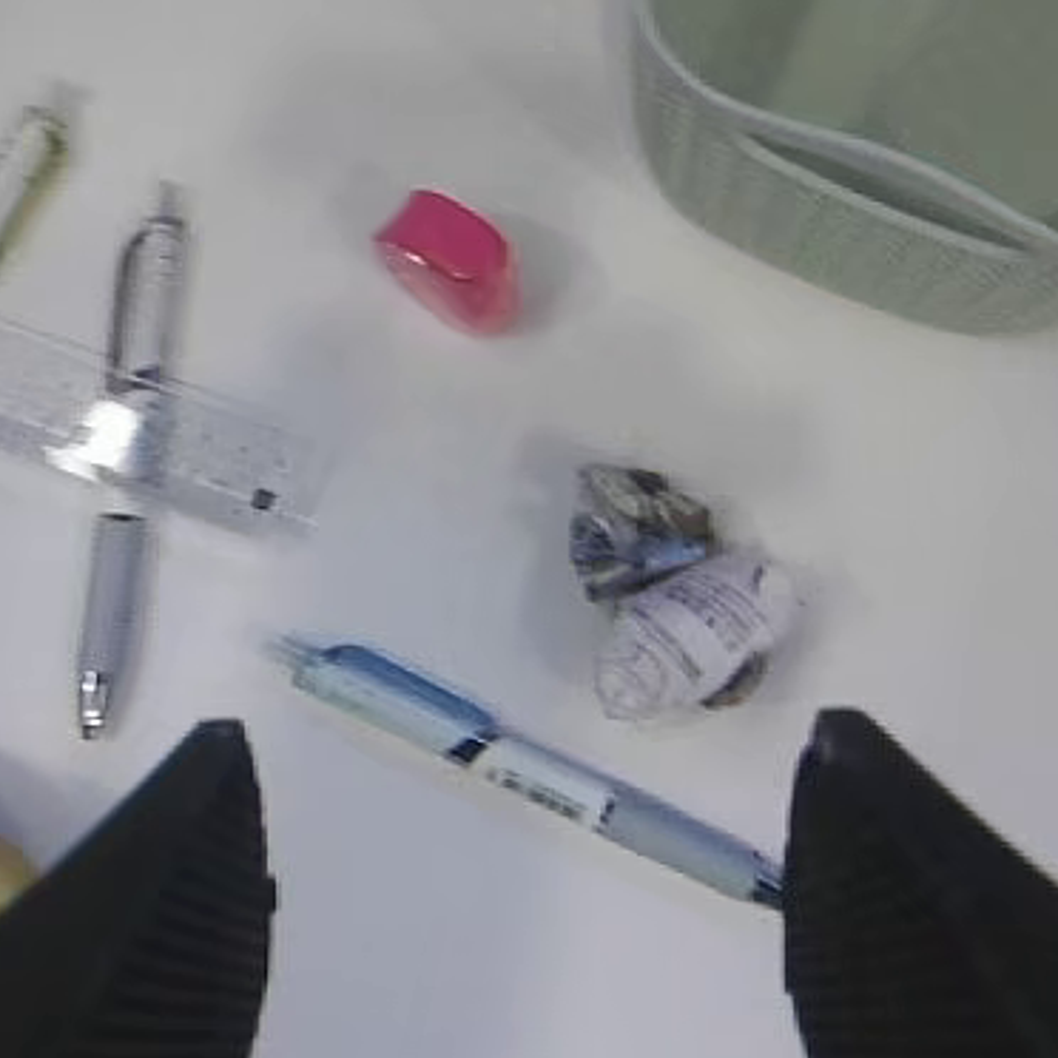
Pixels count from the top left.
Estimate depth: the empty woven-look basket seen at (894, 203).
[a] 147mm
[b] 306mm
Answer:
b
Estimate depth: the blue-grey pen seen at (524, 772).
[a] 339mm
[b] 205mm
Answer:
a
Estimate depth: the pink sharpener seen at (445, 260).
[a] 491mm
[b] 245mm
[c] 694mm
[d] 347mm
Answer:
d
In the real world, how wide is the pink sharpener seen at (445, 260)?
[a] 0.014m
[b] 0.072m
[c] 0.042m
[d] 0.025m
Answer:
c
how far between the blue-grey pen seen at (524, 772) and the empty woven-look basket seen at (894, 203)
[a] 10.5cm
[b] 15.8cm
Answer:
b
